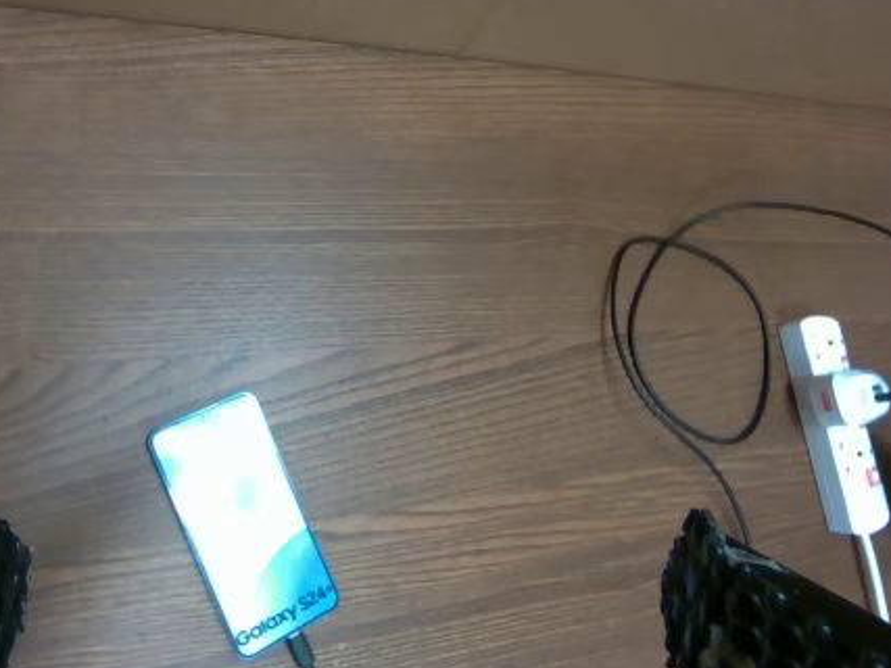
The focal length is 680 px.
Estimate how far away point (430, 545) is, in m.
0.499
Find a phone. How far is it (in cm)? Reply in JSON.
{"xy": [213, 449], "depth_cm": 44.9}
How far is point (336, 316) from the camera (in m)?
0.511
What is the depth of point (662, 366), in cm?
61.5
